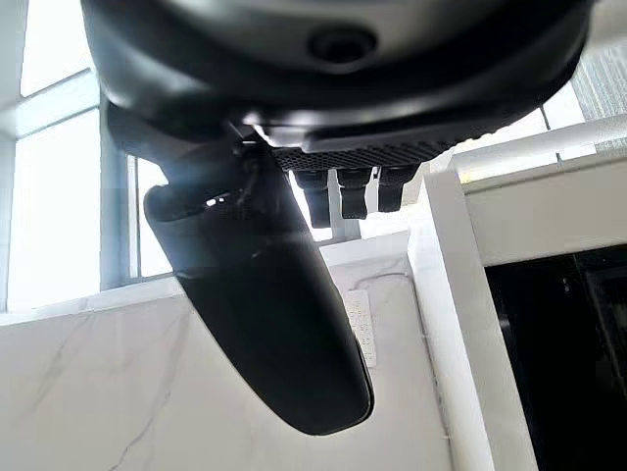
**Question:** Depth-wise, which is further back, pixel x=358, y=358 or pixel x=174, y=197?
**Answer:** Pixel x=358, y=358

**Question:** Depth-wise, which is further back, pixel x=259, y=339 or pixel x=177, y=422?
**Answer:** Pixel x=177, y=422

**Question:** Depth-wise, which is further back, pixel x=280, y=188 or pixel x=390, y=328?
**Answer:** Pixel x=390, y=328

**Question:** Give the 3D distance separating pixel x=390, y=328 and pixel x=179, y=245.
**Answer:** 30 inches

